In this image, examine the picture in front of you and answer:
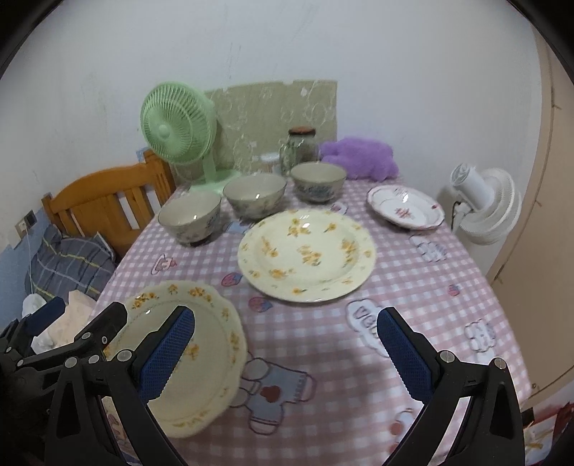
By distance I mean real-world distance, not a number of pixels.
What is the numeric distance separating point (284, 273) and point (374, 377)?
7.43 inches

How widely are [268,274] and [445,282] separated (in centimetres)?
27.8

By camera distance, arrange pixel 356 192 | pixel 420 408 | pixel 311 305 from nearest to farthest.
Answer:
pixel 420 408
pixel 311 305
pixel 356 192

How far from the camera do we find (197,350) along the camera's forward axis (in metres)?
0.231

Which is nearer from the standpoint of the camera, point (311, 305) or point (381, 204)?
point (311, 305)

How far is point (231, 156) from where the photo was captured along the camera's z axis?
2.095 ft

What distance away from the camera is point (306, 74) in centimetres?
47.7

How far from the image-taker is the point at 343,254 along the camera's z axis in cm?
33.4

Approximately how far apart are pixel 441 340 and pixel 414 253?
0.550 feet

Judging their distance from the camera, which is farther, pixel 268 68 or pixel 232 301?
pixel 268 68

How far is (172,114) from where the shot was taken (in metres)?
0.354

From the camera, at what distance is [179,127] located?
0.378 m

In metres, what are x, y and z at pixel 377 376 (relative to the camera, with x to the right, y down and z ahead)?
(0.101, 0.144, 0.197)

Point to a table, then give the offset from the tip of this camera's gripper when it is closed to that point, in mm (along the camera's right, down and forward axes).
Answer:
(323, 340), offset (44, 75, 111)

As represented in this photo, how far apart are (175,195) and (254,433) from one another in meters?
0.617

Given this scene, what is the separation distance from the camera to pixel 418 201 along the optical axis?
44.0 centimetres

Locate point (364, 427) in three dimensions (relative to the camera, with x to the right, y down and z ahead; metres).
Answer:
(0.079, 0.181, 0.154)

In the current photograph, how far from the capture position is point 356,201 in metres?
0.479
